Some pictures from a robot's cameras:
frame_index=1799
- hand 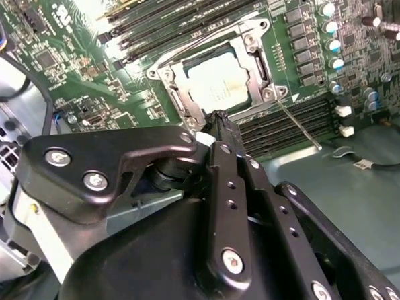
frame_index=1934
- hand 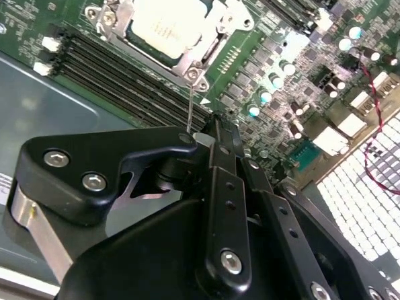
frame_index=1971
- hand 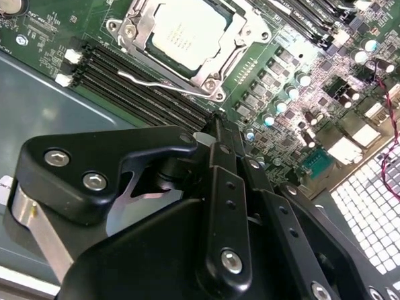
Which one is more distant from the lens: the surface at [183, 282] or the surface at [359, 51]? The surface at [359, 51].
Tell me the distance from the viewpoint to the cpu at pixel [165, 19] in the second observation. Approx. 18.2 cm.
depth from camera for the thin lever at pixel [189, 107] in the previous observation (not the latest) Approx. 22.0 cm.
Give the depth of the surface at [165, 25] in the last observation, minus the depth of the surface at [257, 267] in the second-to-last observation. 10.9 cm.
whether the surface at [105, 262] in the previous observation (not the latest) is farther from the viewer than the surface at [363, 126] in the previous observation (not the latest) No.
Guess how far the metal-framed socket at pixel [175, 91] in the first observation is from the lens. Approx. 22.3 cm.
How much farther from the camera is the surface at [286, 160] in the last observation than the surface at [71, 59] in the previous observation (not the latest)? 4.9 cm.
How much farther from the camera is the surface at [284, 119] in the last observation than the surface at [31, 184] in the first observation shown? 15.8 cm.
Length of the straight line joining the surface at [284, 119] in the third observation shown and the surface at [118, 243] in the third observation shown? Approx. 19.4 cm.
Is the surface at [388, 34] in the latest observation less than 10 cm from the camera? No.
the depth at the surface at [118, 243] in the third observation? Approx. 6.4 cm.
